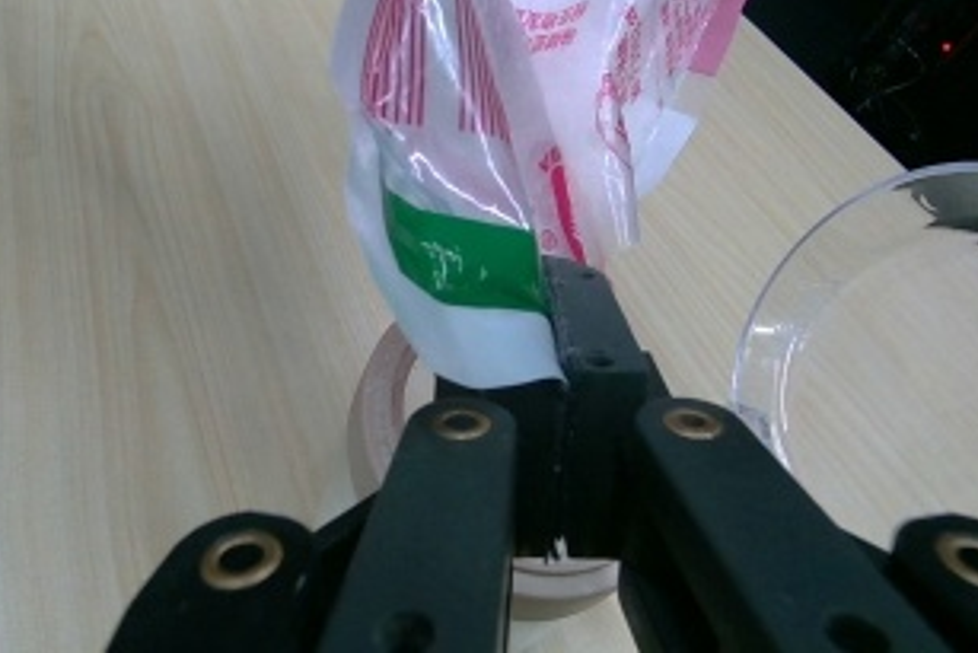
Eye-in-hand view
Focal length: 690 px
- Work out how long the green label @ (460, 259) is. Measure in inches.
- 1in
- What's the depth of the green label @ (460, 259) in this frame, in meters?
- 0.10m
